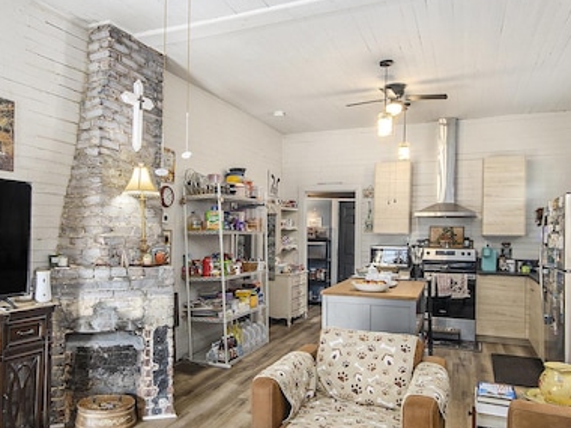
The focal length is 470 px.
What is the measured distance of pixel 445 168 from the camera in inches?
266

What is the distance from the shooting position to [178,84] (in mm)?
4918

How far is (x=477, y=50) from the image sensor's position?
14.4 ft

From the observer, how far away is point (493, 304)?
622cm

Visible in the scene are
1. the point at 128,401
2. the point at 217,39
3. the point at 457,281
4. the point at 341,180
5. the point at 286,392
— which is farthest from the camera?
the point at 341,180

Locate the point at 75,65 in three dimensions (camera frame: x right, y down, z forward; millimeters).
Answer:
(-1619, -1145, 3524)

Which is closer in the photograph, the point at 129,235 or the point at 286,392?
the point at 286,392

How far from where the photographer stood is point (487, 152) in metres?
6.82

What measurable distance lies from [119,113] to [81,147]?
0.40 metres

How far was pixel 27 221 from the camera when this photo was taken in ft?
9.49

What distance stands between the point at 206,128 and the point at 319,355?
337cm

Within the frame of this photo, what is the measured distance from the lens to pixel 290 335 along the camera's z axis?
630 centimetres

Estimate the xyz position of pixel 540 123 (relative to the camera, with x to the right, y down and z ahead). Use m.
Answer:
(3.27, -1.16, 6.66)

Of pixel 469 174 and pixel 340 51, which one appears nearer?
pixel 340 51

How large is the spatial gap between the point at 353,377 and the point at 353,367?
2.3 inches

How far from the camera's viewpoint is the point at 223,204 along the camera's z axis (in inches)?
217

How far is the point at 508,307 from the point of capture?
6.18 metres

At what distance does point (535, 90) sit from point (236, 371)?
447cm

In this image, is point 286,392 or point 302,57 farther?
point 302,57

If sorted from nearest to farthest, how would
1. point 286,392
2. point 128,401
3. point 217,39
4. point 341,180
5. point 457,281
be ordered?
point 286,392 → point 128,401 → point 217,39 → point 457,281 → point 341,180

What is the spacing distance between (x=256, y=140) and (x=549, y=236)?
3.80 m

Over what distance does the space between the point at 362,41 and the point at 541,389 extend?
9.51 ft

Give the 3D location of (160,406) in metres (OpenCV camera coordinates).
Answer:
(-0.95, 1.45, 3.45)
